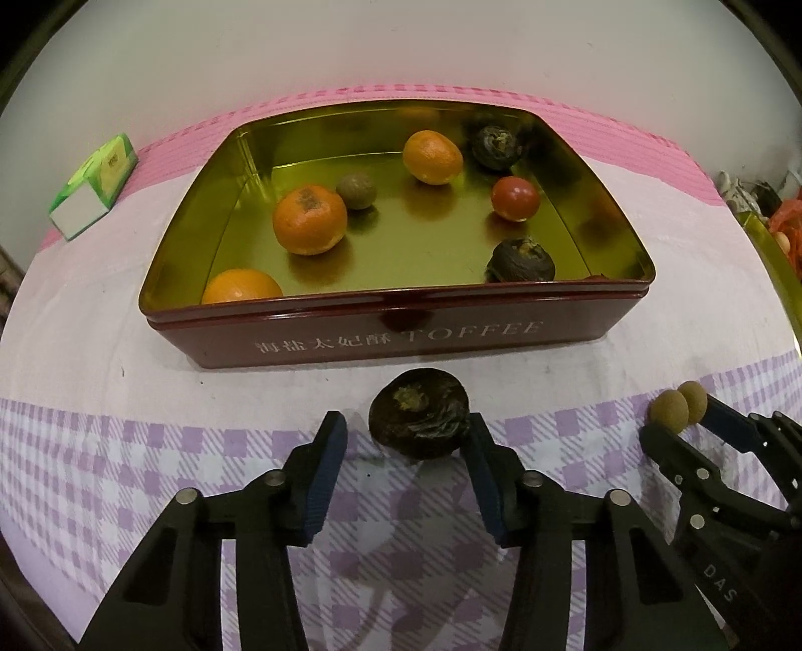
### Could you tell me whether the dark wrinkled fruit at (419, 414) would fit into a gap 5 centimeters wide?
yes

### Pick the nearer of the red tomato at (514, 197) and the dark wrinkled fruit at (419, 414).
the dark wrinkled fruit

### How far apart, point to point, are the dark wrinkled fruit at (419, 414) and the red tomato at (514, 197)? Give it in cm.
13.8 centimeters

